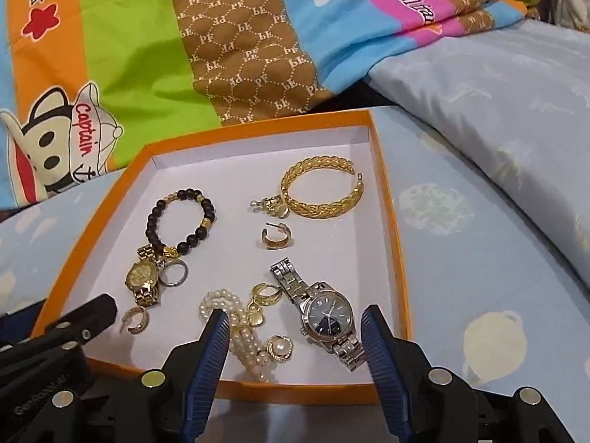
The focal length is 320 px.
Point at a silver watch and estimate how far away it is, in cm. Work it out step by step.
Location: (326, 309)
Edges: (301, 323), (347, 299)
Apparent size = √((347 − 301)² + (323 − 299)²) = 52 px
Real size ≈ 2.4 cm
Depth = focal length × real size ÷ apparent size = 320 × 2.4 ÷ 52 = 14.8 cm
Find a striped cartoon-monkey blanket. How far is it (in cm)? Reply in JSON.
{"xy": [112, 46], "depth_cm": 32.8}
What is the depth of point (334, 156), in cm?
24.2
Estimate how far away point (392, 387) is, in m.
0.079
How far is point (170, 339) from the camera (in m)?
0.159
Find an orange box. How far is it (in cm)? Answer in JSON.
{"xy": [397, 253], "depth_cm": 15.1}
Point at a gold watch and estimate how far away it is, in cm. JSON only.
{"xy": [143, 276], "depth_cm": 18.2}
